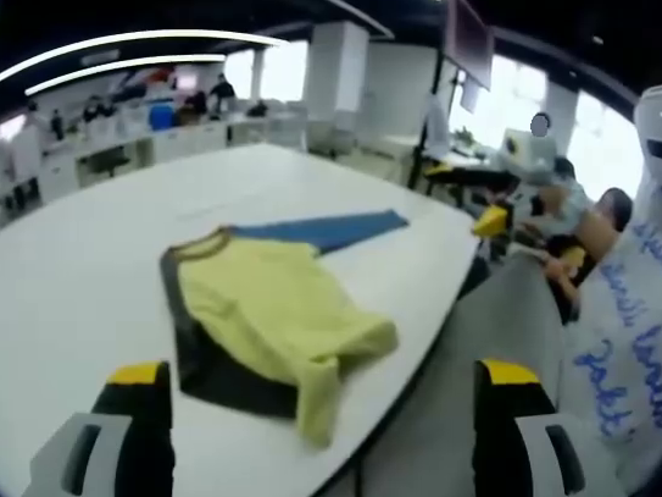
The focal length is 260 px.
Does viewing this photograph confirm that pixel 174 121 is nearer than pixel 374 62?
Yes

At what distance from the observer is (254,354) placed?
0.942 feet

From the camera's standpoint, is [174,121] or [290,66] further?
[290,66]

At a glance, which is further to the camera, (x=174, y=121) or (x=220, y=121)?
(x=220, y=121)

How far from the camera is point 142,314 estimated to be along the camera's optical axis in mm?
303

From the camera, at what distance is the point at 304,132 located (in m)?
2.657

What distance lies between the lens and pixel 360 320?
339mm

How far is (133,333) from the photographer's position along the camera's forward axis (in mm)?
272

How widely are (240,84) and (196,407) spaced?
7.744 m

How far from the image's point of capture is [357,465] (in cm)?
20.3

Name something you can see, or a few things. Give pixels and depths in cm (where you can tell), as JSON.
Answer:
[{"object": "white table", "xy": [67, 287]}, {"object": "yellow garment", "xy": [274, 305], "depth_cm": 36.9}]

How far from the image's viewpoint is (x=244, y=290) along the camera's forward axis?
38.7cm

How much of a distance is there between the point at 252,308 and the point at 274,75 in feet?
21.929

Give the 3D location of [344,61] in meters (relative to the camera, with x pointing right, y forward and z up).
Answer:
(0.262, 3.603, 3.196)

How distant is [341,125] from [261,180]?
137.70 inches

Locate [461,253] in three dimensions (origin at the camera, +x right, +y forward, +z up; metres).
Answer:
(0.327, 0.592, -0.010)

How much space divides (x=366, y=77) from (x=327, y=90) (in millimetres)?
1234

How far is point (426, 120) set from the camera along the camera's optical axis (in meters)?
0.981
